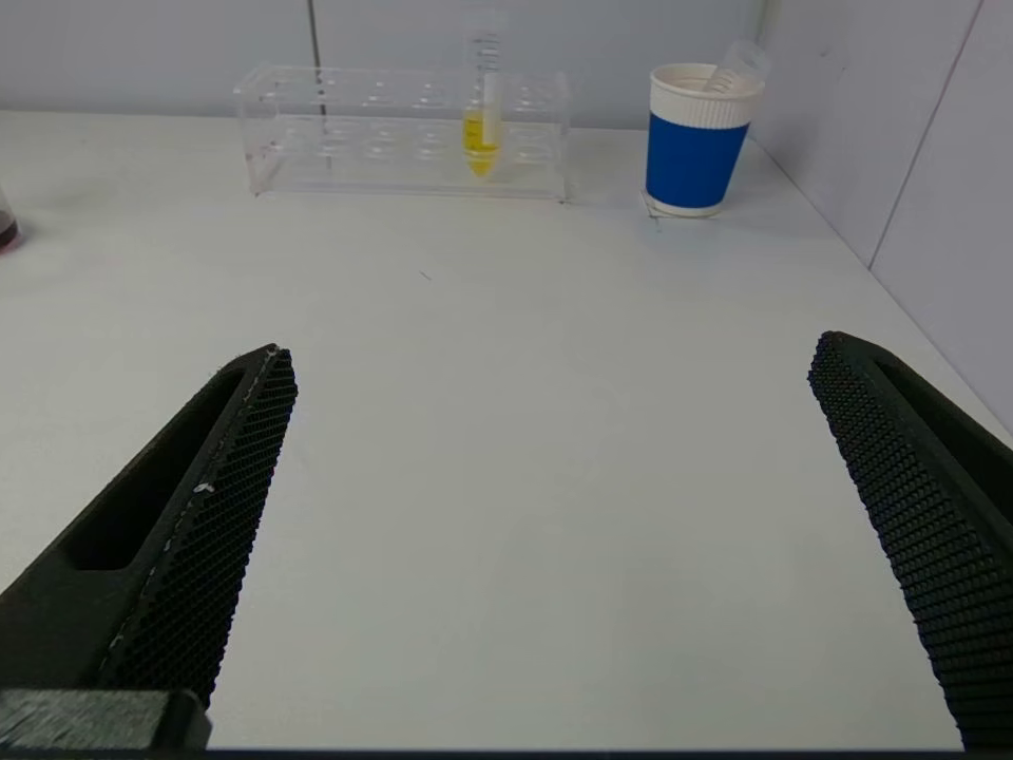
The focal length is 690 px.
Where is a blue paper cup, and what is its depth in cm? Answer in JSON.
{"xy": [699, 119], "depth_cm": 45.4}
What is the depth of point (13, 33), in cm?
61.9
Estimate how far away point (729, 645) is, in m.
0.236
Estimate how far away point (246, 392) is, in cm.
10.7
